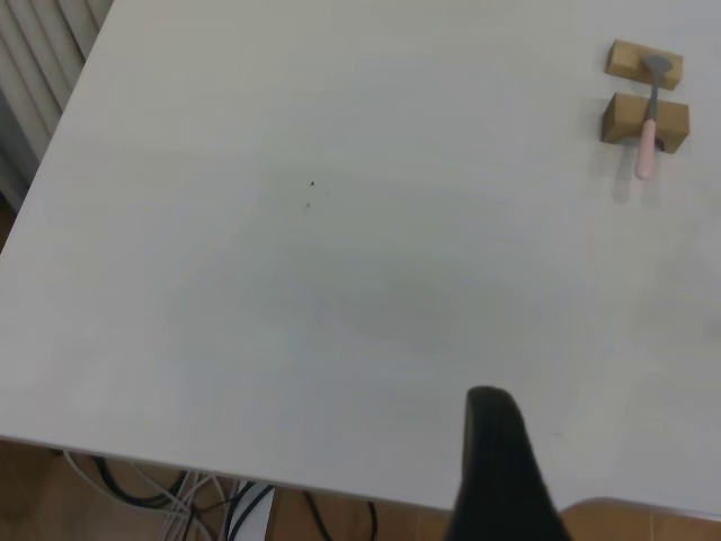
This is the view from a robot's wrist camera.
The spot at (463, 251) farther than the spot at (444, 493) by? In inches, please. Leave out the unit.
3.1
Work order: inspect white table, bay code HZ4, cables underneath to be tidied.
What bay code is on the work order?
The bay code is HZ4.
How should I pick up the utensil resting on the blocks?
Grip it by its pink handle and lift it straight up off the blocks.
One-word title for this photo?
Tabletop
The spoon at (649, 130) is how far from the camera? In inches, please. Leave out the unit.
21.6
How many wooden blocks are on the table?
Two blocks
